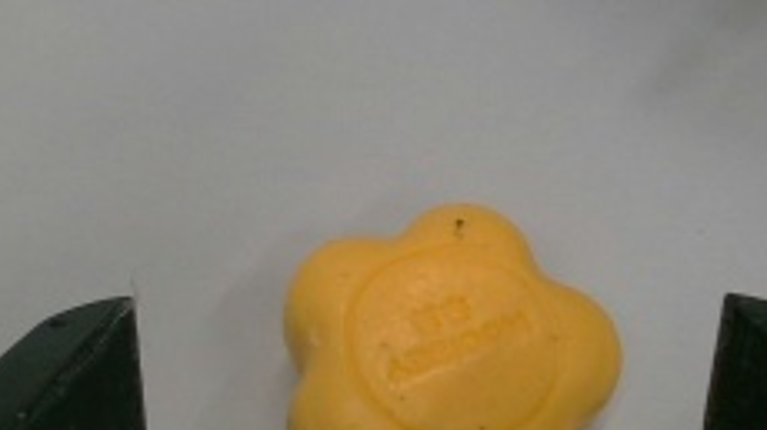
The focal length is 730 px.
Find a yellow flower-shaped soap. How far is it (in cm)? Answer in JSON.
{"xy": [451, 371], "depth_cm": 12.5}
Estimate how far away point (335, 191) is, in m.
0.183
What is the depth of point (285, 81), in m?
0.198
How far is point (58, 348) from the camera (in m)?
0.083
